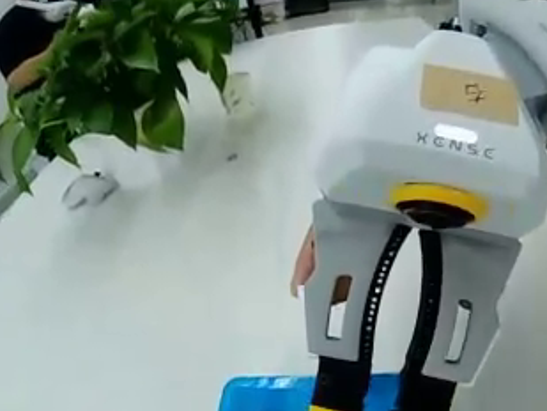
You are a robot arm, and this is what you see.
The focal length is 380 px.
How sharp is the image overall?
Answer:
The image is somewhat soft and blurry, though the main shapes are clear.
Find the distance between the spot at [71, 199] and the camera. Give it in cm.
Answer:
61.5
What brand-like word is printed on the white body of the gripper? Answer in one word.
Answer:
XENSE
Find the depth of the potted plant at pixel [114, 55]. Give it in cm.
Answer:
38.7
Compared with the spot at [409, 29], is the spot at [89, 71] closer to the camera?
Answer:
yes
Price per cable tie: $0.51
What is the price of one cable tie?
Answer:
$0.51
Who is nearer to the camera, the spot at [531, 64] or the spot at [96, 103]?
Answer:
spot at [531, 64]
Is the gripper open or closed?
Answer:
It looks partly open
